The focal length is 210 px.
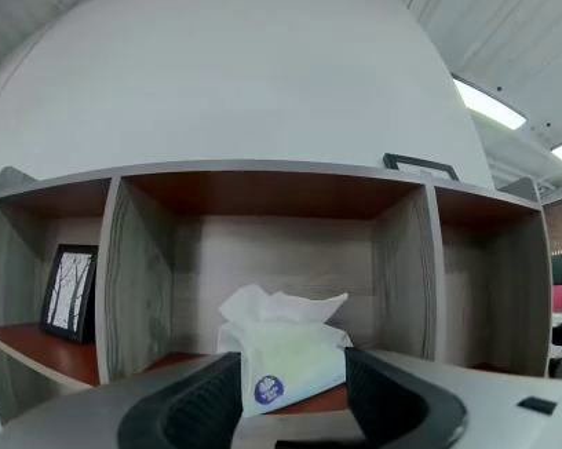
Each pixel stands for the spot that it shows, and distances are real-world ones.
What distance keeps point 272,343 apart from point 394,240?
18.8 cm

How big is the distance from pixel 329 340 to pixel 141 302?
20.1 centimetres

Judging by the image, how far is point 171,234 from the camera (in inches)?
10.57

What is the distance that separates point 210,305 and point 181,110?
0.337 meters

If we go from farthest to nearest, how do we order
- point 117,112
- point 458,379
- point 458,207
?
point 117,112, point 458,207, point 458,379

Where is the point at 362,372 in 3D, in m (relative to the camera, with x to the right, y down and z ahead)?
(0.033, 0.059, 0.067)

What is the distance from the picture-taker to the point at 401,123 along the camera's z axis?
0.354 metres

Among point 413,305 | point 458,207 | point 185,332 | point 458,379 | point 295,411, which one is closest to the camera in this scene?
point 458,379

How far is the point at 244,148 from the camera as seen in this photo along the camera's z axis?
320 millimetres

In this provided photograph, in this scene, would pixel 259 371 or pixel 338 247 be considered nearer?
pixel 259 371

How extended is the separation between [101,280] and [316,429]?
0.218m

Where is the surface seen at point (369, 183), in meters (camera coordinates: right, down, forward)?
(0.083, -0.039, 0.185)

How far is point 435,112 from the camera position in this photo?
0.375m

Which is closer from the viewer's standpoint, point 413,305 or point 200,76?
point 413,305

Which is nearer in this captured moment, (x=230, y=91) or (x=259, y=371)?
(x=259, y=371)

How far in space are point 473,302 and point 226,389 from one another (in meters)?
0.417

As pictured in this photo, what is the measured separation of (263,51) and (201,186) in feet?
1.286

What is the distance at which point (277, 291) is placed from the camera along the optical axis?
27.0 centimetres

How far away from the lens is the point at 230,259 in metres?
0.281

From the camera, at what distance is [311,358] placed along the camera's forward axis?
0.519ft

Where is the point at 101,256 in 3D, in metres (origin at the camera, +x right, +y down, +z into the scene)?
(-0.158, 0.025, 0.149)

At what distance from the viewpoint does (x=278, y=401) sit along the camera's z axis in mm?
129

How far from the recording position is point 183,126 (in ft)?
1.082
